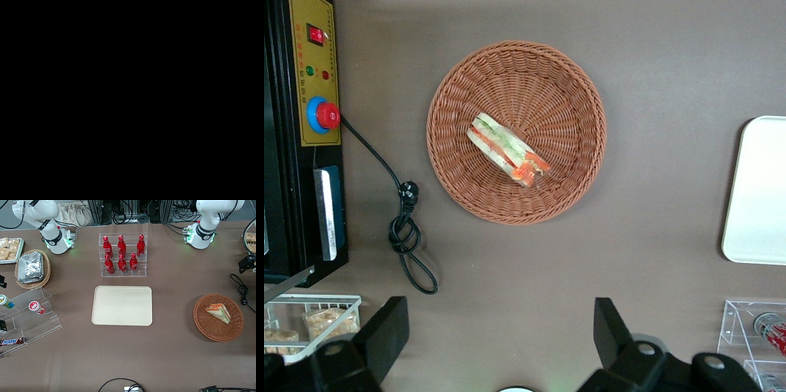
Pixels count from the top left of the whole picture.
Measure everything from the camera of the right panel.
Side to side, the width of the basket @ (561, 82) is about 291 millimetres.
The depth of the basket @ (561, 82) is 521 millimetres.
